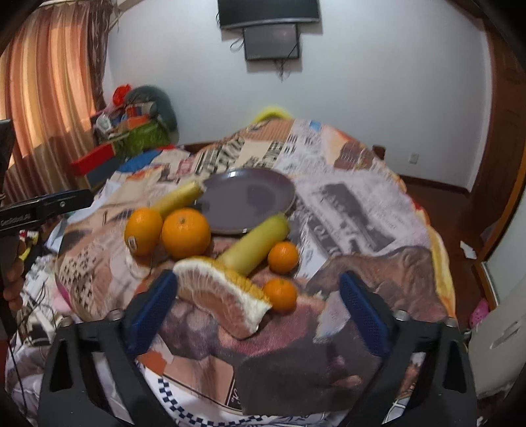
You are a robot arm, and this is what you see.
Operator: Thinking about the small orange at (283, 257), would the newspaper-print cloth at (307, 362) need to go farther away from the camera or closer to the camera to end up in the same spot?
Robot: Farther.
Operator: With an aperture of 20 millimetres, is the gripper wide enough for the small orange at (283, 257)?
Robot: No.
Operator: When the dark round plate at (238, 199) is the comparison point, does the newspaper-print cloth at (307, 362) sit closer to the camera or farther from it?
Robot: Closer.
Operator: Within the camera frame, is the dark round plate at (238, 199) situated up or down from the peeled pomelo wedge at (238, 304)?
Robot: Up.
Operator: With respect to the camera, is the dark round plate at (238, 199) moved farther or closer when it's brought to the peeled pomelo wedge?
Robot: Closer.
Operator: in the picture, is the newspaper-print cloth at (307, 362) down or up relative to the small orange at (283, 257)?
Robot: Down.
